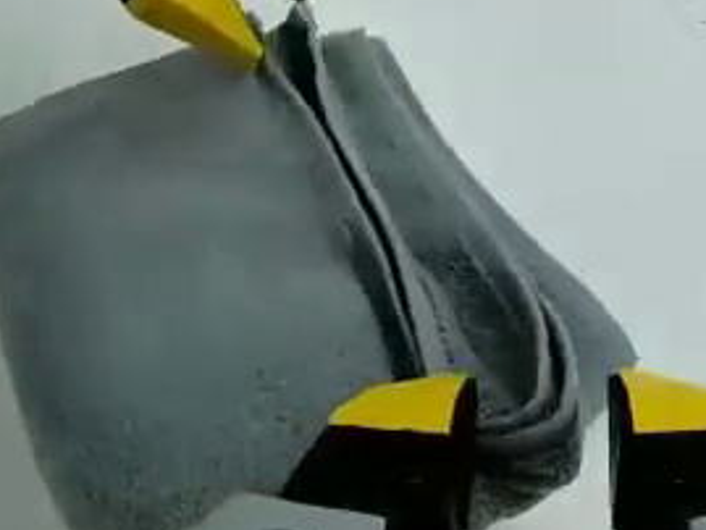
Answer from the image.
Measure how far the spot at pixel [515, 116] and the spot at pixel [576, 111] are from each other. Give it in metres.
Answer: 0.033 metres
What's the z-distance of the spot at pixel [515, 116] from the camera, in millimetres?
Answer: Roughly 246 millimetres.
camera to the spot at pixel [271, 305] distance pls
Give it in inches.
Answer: It's roughly 6.5 inches from the lens.
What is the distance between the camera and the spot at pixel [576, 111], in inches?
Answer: Approximately 9.8 inches.
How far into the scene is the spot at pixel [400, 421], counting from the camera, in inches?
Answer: About 3.8 inches.
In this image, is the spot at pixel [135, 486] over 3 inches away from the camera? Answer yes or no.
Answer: yes
